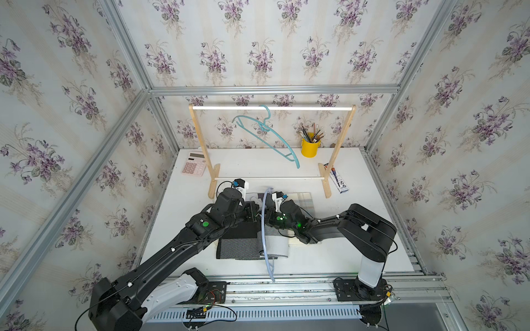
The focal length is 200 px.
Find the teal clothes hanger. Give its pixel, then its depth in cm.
(286, 156), 81.9 cm
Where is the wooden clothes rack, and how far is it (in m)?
(324, 172), 1.104 m
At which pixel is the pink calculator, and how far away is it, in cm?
(194, 164), 112.9 cm
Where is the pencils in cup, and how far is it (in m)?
(317, 135), 1.141 m
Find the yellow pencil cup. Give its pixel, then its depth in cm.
(309, 149), 116.7 cm
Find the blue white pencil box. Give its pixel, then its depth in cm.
(342, 186), 104.5 cm
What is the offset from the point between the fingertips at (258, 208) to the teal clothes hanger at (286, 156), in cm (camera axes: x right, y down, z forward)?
11.3, -19.7, 5.5
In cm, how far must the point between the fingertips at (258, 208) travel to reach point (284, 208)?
10.4
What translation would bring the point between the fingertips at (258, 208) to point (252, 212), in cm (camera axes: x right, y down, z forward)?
-1.6, -0.9, -10.8
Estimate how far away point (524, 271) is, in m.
0.54
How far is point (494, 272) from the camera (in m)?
0.61
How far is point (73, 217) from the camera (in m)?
0.61
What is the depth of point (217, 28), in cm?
79.9
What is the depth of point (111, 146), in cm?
70.5
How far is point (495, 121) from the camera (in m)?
0.61
